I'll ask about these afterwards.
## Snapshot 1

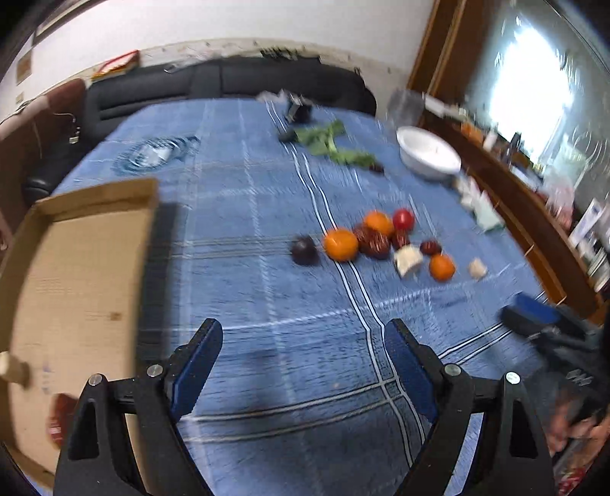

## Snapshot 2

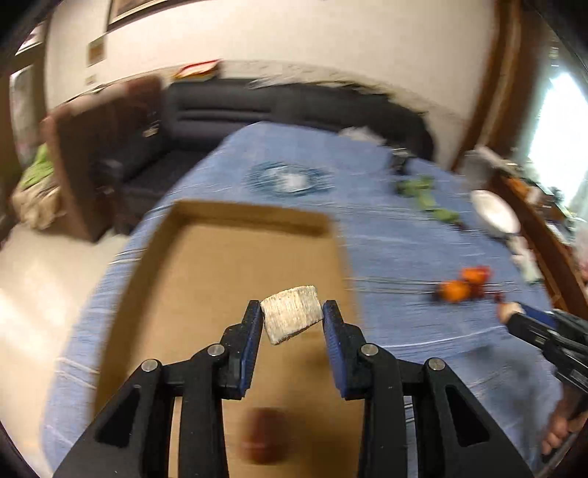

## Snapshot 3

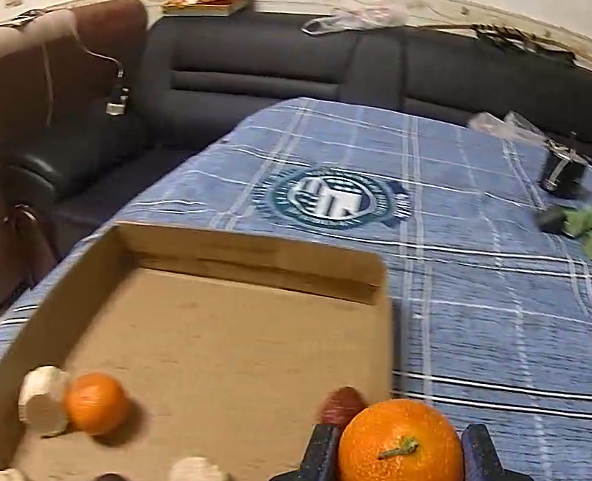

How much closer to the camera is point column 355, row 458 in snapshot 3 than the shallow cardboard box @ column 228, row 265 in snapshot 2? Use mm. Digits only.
145

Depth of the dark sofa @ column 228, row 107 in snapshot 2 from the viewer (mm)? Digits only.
1127

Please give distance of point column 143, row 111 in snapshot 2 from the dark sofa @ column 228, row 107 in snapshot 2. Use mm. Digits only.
616

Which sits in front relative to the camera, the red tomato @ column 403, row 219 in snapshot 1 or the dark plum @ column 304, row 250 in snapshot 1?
dark plum

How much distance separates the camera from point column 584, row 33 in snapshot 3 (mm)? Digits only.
1188

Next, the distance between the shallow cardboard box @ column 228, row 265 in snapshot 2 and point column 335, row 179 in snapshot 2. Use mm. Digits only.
283

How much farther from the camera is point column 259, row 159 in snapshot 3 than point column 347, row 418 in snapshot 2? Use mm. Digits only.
355

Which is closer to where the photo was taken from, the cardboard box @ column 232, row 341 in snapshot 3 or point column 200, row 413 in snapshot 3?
point column 200, row 413 in snapshot 3

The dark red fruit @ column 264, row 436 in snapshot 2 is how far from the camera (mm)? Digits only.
129

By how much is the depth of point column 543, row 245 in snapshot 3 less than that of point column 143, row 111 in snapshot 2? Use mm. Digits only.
675

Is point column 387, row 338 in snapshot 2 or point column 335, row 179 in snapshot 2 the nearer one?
point column 387, row 338 in snapshot 2

